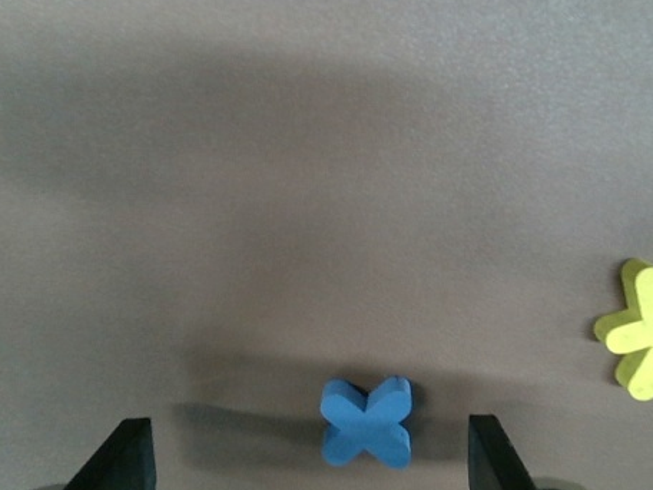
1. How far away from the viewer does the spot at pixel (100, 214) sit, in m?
approximately 0.145 m
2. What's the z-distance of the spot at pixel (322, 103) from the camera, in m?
approximately 0.133 m
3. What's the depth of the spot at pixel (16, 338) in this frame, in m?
approximately 0.157 m
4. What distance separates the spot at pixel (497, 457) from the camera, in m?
approximately 0.124 m
